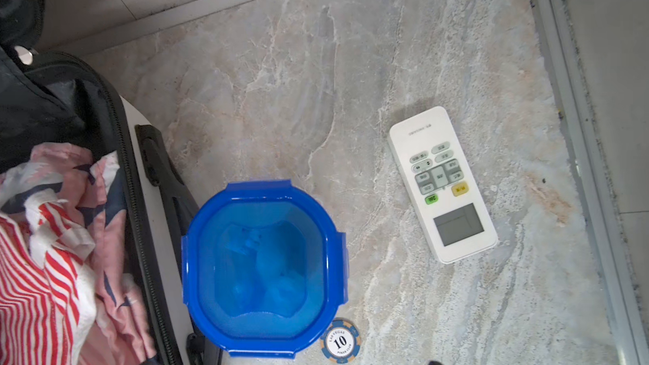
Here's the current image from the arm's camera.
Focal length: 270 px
Which is further off, the blue snap lid at (262, 292) or the pink shark-print cloth at (58, 169)? Answer: the pink shark-print cloth
Is the blue snap lid at (262, 292) more than 0.04 metres wide, edge to edge? Answer: yes
